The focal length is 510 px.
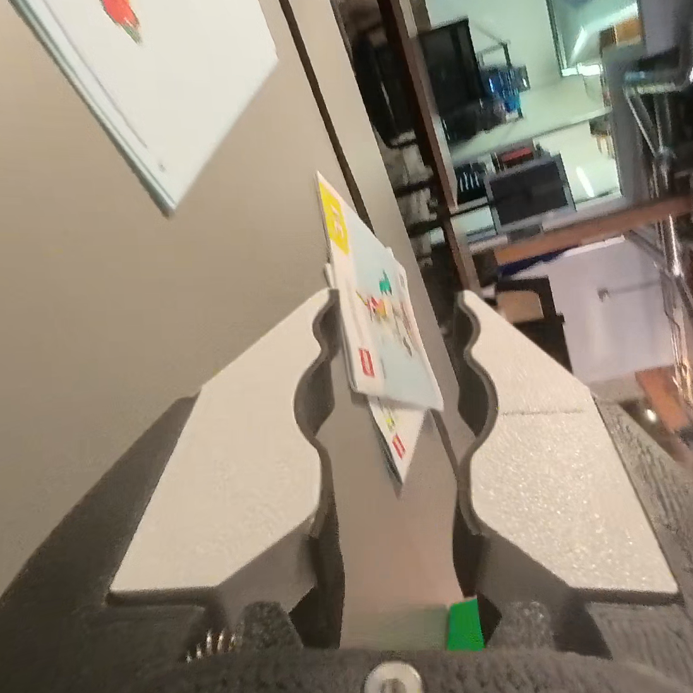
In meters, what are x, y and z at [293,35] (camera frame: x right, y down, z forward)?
(-0.030, -0.196, 0.325)

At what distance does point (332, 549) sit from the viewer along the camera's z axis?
19.3cm

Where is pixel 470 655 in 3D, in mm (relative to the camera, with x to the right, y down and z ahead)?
(13, 32, 52)

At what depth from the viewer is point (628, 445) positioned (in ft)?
0.260

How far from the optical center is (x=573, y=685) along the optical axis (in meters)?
0.049

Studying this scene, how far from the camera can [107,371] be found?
118 millimetres

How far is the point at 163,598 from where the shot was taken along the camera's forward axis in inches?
2.60

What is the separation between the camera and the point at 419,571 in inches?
11.20

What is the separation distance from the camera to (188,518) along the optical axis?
0.075 meters

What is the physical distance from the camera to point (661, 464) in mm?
76

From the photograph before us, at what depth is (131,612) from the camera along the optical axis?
0.065 m
